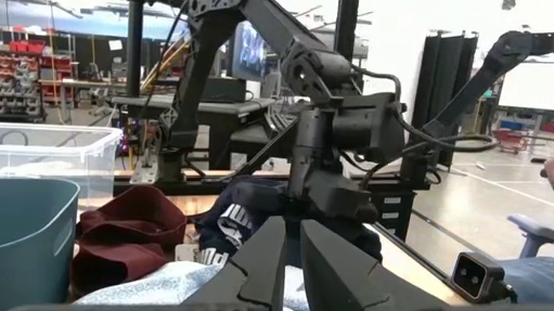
(1) Is the camera more than 19 centimeters away from the surface at (331, 69)? (Y/N)
Solution: Y
(2) Straight-line distance, the surface at (331, 69) to the surface at (303, 68)? Reply in plain English.
Solution: The actual distance between the surface at (331, 69) and the surface at (303, 68) is close to 3.5 centimeters.
(3) Quick one: depth of the surface at (223, 206)? Reply in plain English.
Solution: The depth of the surface at (223, 206) is 43.9 centimeters.
(4) How far away from the viewer does the surface at (374, 111) sit? Reply in plain English.
Solution: The picture puts the surface at (374, 111) at a depth of 38.0 centimeters.
(5) Which one is deeper in the image, the surface at (303, 68) or the surface at (16, 280)? Reply in plain English.
Solution: Comparing the surface at (16, 280) with the surface at (303, 68), the object at greater depth is the surface at (303, 68).
(6) Estimate the camera's range to the surface at (298, 206). Reply in plain English.
Solution: Relative to the camera, the surface at (298, 206) sits at a depth of 44.1 centimeters.
(7) From the camera, how far is the surface at (395, 100)? Reply in plain English.
Solution: The depth of the surface at (395, 100) is 38.9 centimeters.
